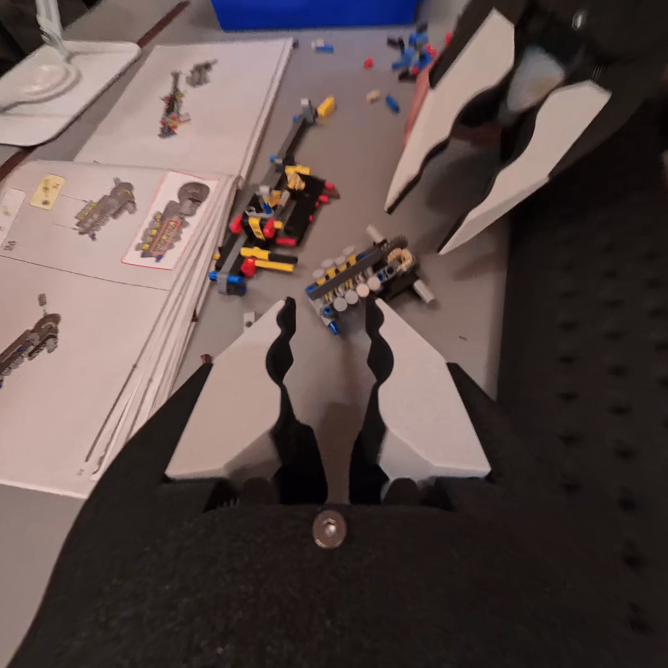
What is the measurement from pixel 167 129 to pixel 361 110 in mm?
208

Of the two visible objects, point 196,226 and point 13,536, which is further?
point 196,226

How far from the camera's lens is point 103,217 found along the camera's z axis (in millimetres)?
242

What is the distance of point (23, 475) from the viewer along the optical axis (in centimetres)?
17.2

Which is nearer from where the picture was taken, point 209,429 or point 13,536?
point 209,429

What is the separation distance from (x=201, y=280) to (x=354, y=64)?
0.329m

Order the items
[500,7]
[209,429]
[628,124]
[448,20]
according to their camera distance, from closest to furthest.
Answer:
1. [209,429]
2. [500,7]
3. [628,124]
4. [448,20]

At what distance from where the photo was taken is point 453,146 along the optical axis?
262mm

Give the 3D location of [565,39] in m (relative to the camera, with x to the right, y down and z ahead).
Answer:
(0.114, -0.146, 0.139)

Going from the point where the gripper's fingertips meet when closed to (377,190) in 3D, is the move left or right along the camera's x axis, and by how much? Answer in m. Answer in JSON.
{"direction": "right", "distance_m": 0.039}

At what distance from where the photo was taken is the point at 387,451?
70mm

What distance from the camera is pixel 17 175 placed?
24.6 cm

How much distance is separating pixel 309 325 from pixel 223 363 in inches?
4.27

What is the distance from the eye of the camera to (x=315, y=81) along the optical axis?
32.6cm

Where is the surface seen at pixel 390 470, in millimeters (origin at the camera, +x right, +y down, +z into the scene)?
(15, 35, 73)

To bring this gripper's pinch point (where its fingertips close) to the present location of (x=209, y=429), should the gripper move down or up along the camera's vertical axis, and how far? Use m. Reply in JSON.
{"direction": "down", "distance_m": 0.039}

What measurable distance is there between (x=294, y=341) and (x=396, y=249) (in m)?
0.094

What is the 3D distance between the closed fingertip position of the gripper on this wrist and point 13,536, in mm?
224

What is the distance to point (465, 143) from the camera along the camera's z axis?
261 mm

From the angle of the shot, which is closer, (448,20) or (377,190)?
(377,190)

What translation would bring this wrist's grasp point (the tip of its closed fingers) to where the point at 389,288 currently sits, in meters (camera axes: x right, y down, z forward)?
(0.038, -0.017, 0.038)

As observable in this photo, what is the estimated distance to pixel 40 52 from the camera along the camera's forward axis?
41.1cm

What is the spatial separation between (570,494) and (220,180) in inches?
12.63

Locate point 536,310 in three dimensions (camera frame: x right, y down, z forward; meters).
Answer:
(0.122, -0.014, 0.169)

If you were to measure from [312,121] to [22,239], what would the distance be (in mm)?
281

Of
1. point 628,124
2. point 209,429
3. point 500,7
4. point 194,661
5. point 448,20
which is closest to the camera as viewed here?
point 194,661

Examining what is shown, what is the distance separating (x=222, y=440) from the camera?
0.069m
